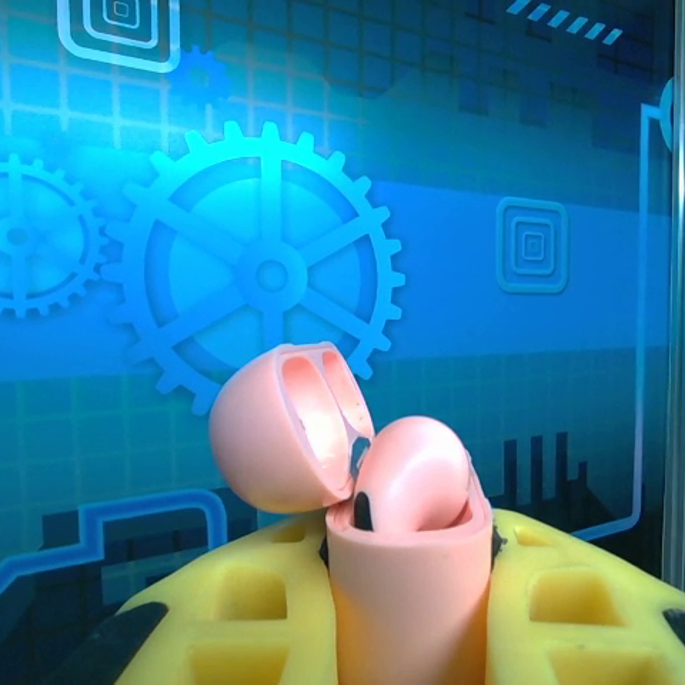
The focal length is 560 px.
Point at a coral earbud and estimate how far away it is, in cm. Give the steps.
Pixel: (415, 470)
Edges: (358, 475), (470, 475)
Size in the image = 470 - 358 = 112 px
Actual size ~ 1.5 cm
Depth = focal length * actual size / size in the image = 560 * 1.5 / 112 = 7.5 cm
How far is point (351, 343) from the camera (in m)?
0.580
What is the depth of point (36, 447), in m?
0.445
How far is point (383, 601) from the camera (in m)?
0.062
